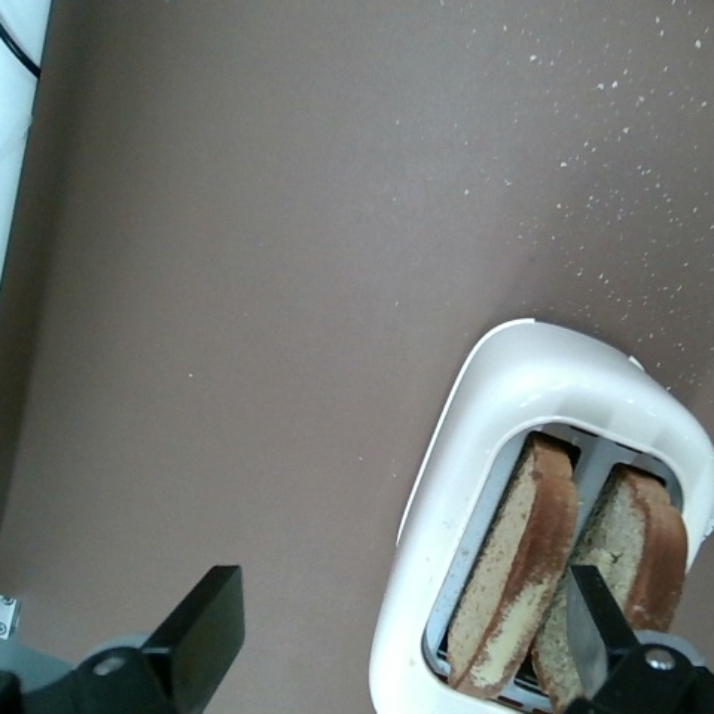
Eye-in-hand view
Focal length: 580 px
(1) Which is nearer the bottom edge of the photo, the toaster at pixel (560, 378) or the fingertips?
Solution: the fingertips
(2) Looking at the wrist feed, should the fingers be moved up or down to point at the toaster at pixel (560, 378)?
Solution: up
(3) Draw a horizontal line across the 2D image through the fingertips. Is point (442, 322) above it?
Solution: yes
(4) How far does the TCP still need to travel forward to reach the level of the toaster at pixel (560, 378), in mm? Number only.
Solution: 95
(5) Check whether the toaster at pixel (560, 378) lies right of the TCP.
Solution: yes
